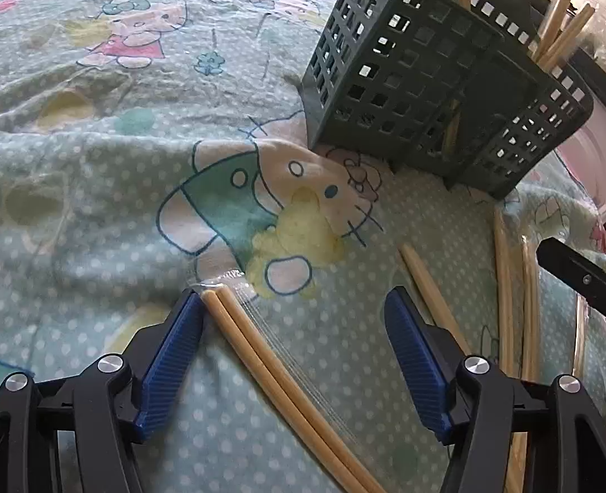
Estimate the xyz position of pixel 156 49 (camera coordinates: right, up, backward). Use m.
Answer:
(-0.091, 0.120, -0.173)

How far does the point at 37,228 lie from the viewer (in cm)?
9.4

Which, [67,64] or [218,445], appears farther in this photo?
[67,64]

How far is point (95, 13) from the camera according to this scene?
0.557 ft

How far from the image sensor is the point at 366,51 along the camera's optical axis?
13.5 cm

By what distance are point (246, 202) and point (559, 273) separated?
17.5 cm

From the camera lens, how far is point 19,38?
0.432 feet

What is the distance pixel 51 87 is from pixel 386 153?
0.644 ft

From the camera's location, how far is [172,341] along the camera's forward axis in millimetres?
86

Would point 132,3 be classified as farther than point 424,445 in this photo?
Yes

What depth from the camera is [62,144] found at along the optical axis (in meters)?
0.11

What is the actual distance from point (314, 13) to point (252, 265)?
11.57 inches

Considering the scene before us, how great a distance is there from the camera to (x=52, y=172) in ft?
0.33

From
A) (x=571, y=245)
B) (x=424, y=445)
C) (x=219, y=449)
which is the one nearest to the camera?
(x=219, y=449)

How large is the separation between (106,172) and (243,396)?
0.10 meters

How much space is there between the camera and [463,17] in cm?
11.8

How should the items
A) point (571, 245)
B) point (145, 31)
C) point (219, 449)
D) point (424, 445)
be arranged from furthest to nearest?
point (571, 245) → point (145, 31) → point (424, 445) → point (219, 449)

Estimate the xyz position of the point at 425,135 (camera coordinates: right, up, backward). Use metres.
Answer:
(0.073, 0.064, -0.187)

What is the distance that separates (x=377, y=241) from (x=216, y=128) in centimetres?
9.7

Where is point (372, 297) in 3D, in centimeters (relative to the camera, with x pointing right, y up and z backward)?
(3.0, -2.2, -14.8)

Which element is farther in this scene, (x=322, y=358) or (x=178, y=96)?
(x=178, y=96)

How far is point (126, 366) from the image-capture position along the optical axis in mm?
69

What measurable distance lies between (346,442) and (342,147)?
0.15m
